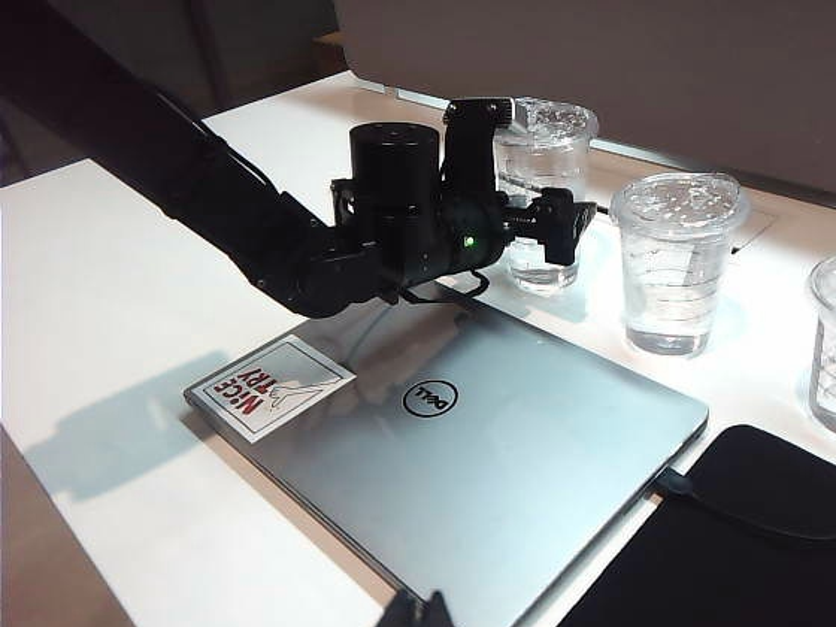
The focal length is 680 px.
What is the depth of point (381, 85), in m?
1.152
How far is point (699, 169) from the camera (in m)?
0.789
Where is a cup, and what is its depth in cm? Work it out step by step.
Position in the image: (675, 217)
Opposite edges: (679, 173), (679, 354)
Apparent span = 354 - 173 = 181 px
Actual span ≈ 13.6 cm
Distance = focal length × actual span / apparent span = 680 × 13.6 / 181 = 51.1 cm
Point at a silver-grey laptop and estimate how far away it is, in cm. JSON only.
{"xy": [482, 444], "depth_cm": 45.6}
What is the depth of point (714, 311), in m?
0.525
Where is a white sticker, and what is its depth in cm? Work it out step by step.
Position in the image: (287, 376)
Opposite edges: (220, 417), (321, 354)
Apparent span = √((321 - 220)² + (417 - 354)²) = 119 px
Actual span ≈ 9.1 cm
Distance = focal length × actual span / apparent span = 680 × 9.1 / 119 = 52.0 cm
